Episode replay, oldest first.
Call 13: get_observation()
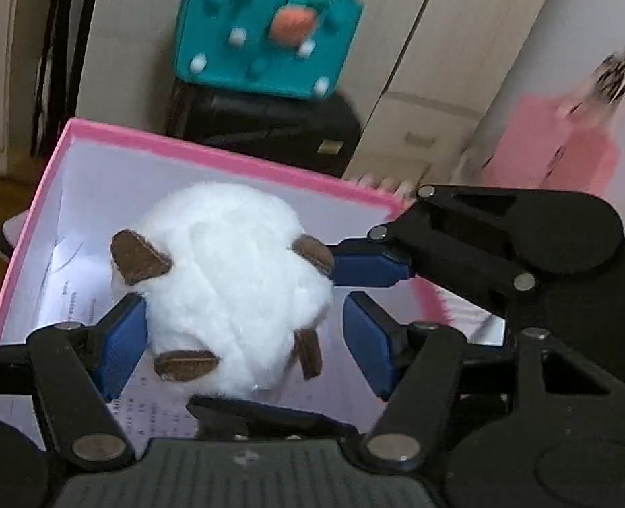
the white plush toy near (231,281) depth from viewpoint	147 mm.
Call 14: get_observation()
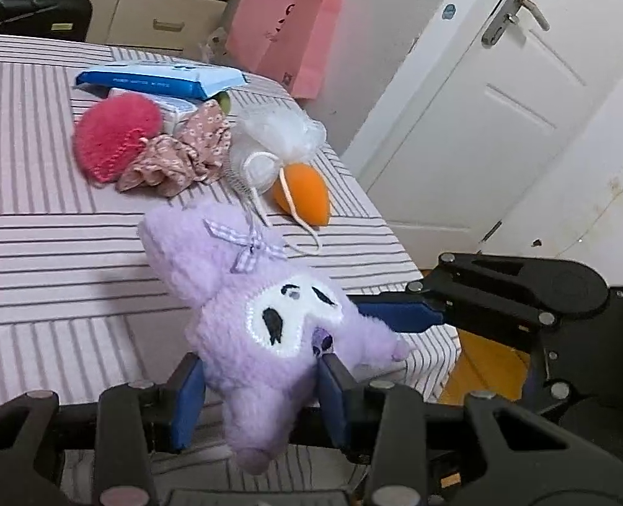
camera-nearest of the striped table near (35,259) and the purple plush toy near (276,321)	The purple plush toy.
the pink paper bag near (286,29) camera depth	993 mm.
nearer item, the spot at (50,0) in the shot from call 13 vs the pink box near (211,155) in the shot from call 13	The pink box near (211,155) in the shot from call 13.
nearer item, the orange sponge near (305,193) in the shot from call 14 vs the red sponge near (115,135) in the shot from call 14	The red sponge.
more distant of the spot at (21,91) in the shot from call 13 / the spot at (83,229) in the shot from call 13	The spot at (21,91) in the shot from call 13.
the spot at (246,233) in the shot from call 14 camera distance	187 mm.
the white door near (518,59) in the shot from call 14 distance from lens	1006 mm.
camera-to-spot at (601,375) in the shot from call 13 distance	81 mm.
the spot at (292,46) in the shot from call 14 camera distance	976 mm.
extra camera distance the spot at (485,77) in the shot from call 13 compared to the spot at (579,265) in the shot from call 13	1072 mm.
